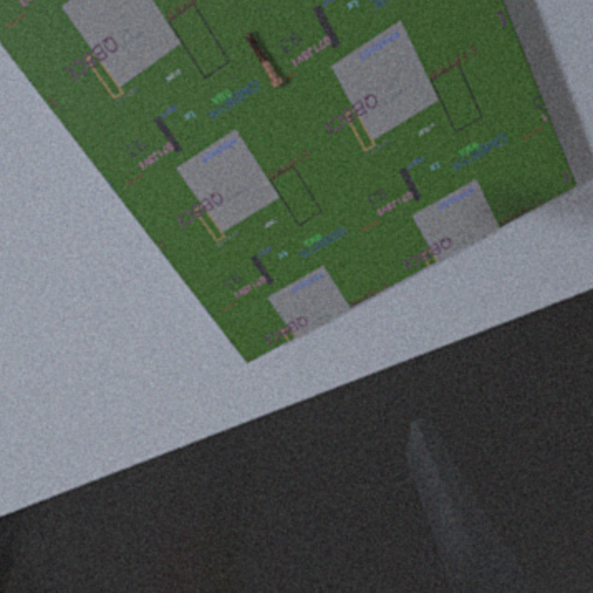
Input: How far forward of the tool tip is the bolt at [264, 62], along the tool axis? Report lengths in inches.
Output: 6.2 in forward.
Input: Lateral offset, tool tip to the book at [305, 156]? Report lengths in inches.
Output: My estimate is 1.7 in to the right.
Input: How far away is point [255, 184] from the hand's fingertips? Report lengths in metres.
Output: Close to 0.161 m.
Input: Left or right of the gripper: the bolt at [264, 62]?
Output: My answer: right.
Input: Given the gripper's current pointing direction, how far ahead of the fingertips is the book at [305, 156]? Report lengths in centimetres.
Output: Roughly 16.0 cm.
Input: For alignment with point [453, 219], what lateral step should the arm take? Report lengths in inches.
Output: Close to 4.2 in to the right.
